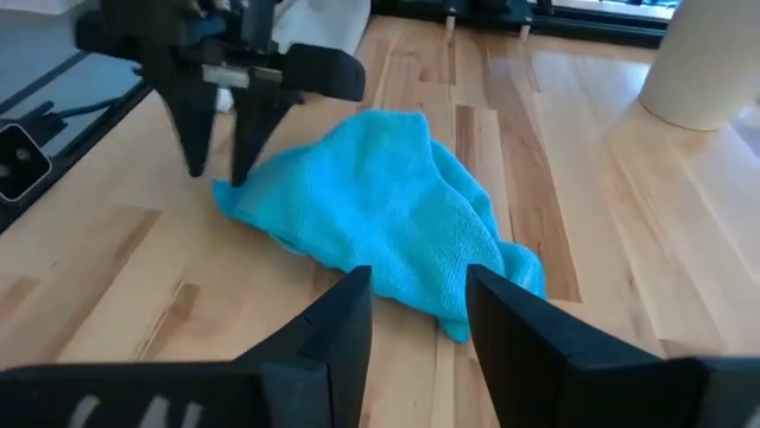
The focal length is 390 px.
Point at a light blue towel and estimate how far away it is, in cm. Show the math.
Pixel: (368, 197)
Opposite edges: (294, 148), (542, 284)
Size in the image = √((542 − 294)² + (284 − 148)²) = 283 px
Physical size ≈ 18.7 cm
Depth = focal length × physical size ÷ size in the image = 390 × 18.7 ÷ 283 = 25.8 cm
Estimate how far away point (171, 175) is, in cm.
31.6
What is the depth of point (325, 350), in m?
0.060
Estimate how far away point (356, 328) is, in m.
0.076
